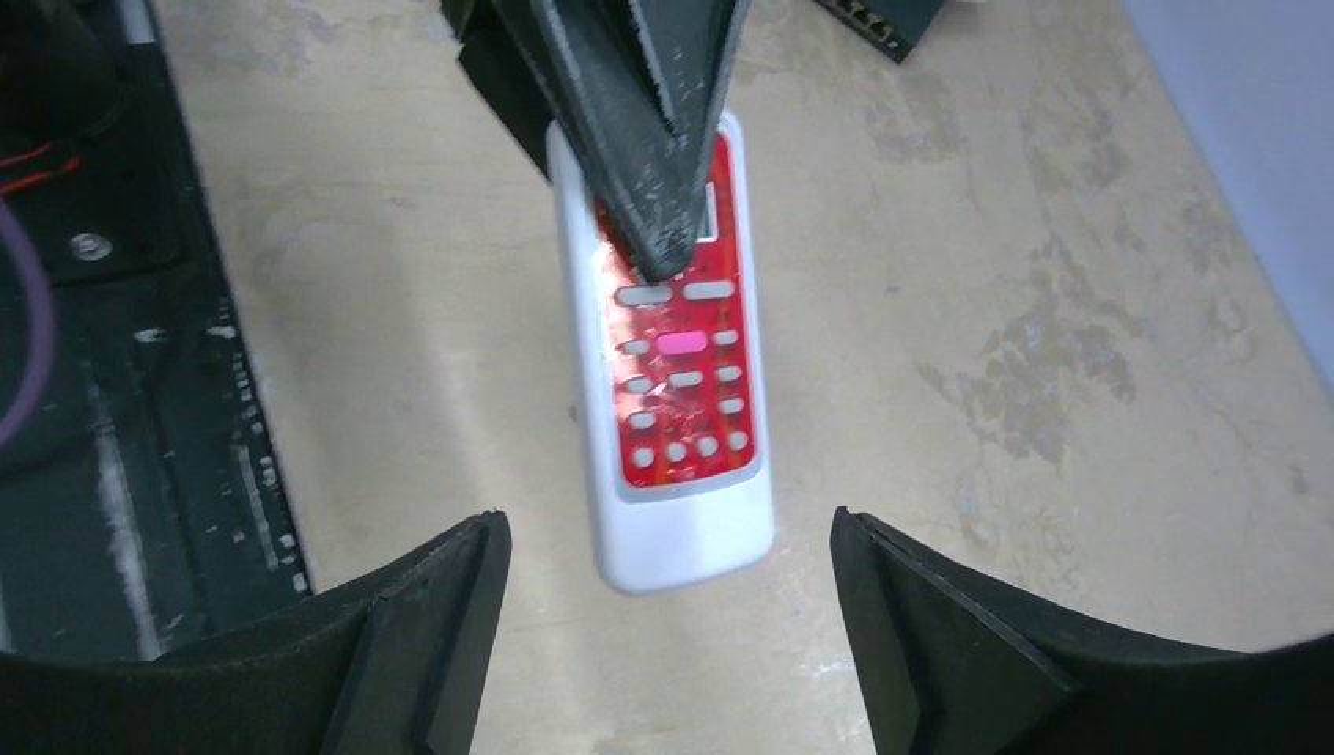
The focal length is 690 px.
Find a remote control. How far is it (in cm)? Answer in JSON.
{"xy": [674, 425], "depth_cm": 18.3}
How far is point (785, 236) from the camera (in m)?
0.436
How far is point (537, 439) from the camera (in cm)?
36.6
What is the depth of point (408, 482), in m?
0.345
